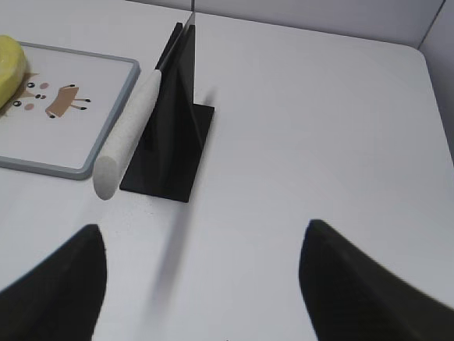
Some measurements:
Seen from the wrist camera, the handle is offset from the fingertips by 0.053 meters left.
The gap from the gripper tips to the black stand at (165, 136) is around 0.271 meters.
The forward distance from the fingertips along the gripper's pointing direction to the handle is 0.157 meters.
